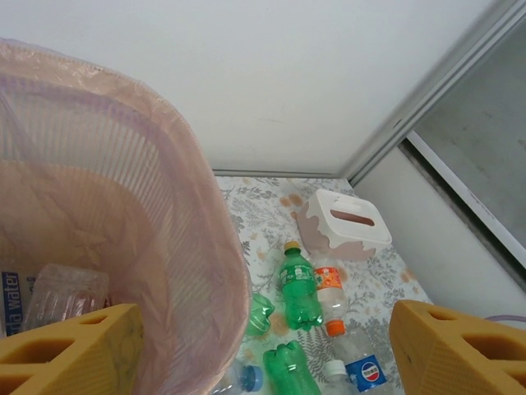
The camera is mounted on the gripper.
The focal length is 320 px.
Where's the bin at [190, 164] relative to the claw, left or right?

Left

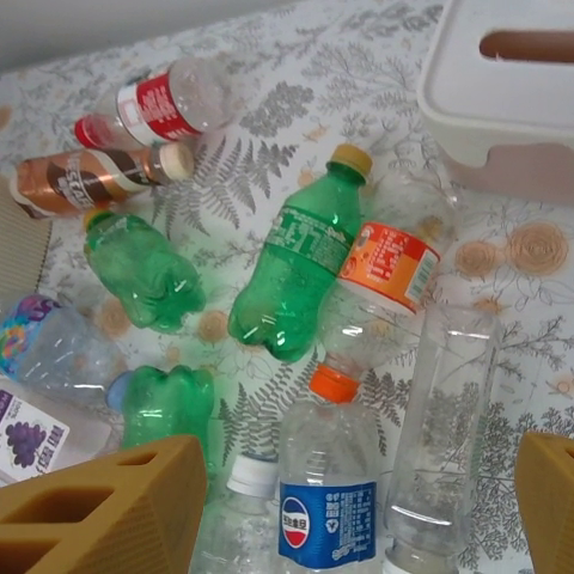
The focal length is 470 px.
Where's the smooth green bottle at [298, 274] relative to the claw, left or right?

Left

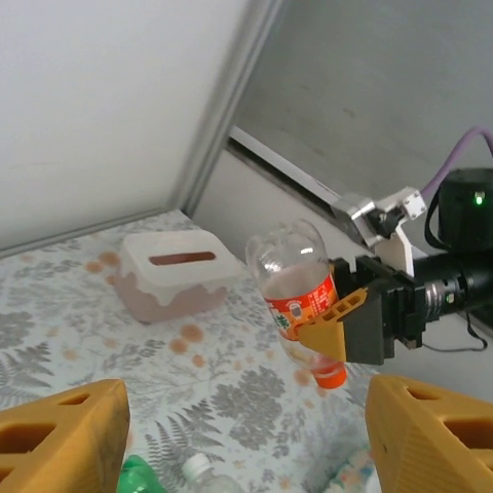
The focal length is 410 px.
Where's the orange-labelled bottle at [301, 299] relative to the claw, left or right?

Right

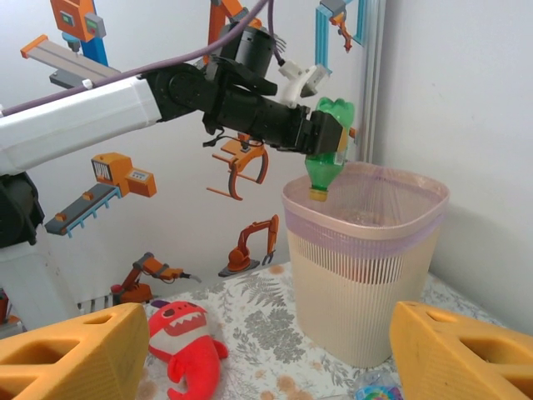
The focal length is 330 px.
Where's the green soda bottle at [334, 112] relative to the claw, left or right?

Right

